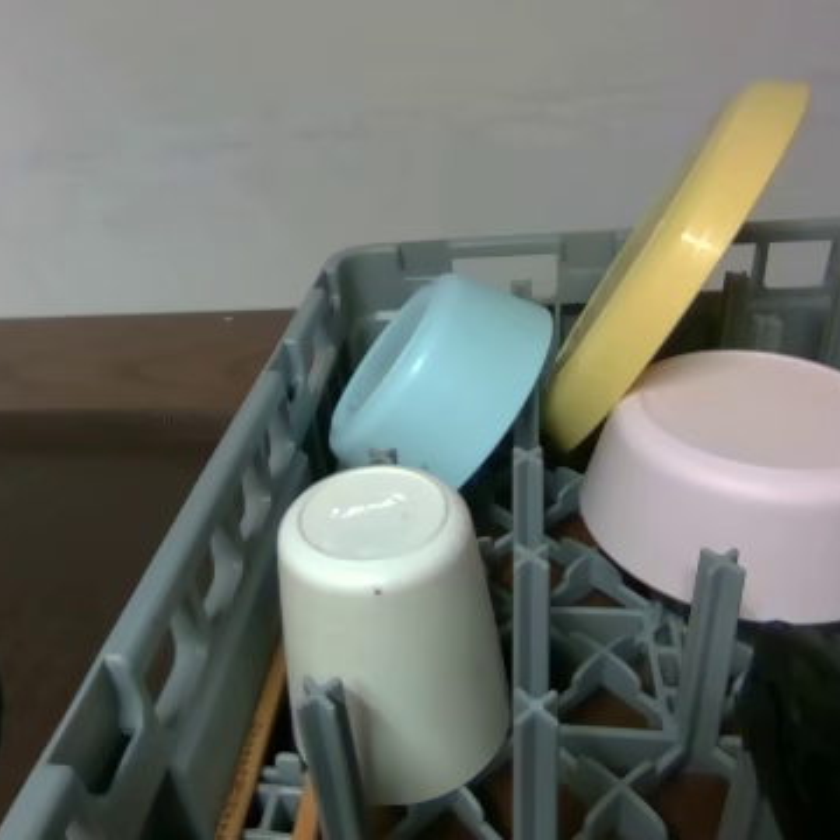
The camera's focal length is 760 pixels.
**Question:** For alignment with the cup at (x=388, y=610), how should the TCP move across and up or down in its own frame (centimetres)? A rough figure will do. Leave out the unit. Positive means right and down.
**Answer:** (1, 6)

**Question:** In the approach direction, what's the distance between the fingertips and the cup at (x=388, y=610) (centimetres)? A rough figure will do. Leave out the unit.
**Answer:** 9

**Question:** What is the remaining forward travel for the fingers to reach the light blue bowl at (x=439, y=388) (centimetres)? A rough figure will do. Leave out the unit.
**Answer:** 20

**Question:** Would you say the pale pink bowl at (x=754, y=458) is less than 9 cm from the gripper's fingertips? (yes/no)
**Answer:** no

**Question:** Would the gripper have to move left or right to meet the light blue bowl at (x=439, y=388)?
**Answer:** right

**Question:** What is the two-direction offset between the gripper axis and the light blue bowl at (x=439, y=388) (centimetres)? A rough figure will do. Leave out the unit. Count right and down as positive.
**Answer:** (3, 4)

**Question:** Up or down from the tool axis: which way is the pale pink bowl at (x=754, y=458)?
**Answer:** down

